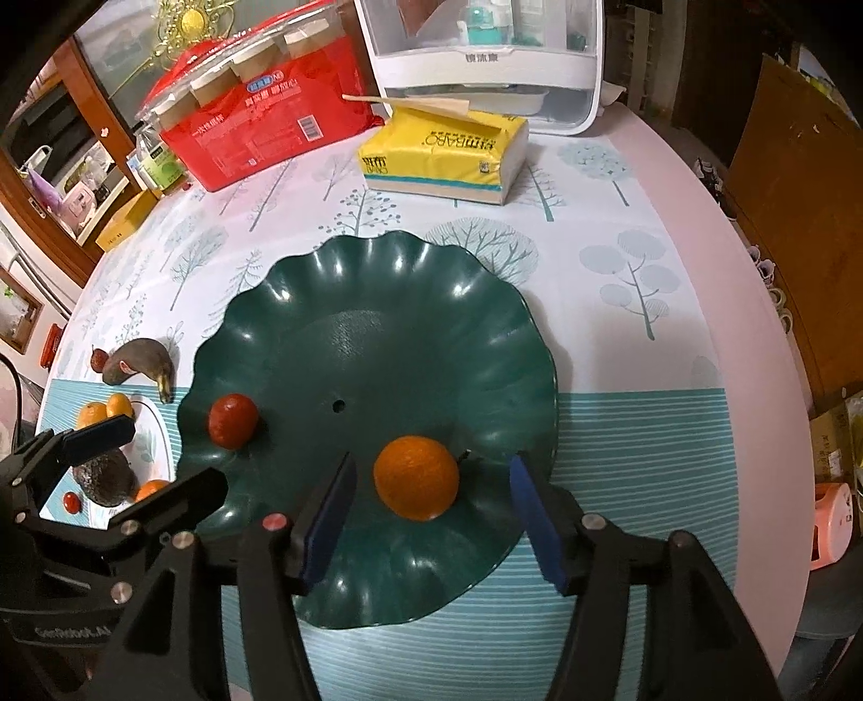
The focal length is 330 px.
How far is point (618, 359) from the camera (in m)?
0.18
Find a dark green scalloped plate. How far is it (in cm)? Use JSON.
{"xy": [378, 302], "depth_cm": 21.0}
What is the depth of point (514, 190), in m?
0.25
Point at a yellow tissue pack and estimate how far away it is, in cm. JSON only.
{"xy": [448, 151], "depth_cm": 21.2}
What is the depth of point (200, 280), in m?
0.28
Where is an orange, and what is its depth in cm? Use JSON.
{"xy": [416, 478], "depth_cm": 12.8}
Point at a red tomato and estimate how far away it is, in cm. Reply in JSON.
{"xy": [233, 419], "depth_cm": 16.7}
